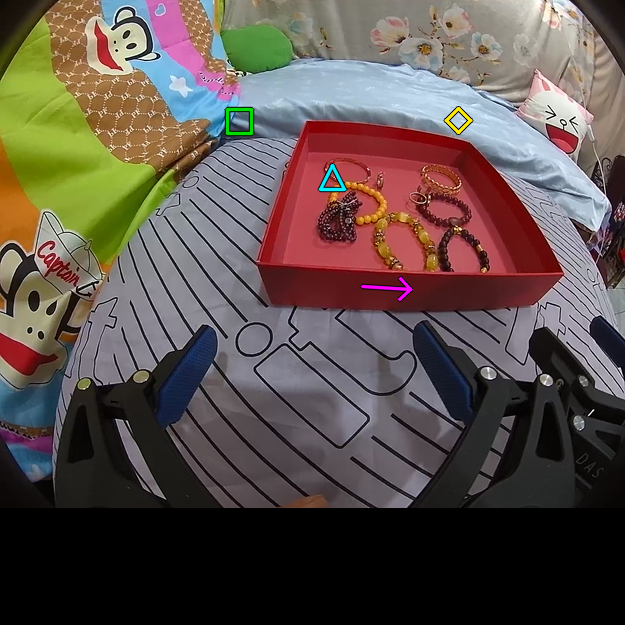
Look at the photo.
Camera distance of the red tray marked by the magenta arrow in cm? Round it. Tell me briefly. About 14 centimetres.
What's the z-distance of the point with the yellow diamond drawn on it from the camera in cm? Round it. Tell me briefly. That's 38 centimetres.
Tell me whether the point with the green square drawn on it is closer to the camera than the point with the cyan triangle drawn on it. No
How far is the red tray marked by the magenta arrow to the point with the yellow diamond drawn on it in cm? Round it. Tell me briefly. Roughly 47 centimetres.
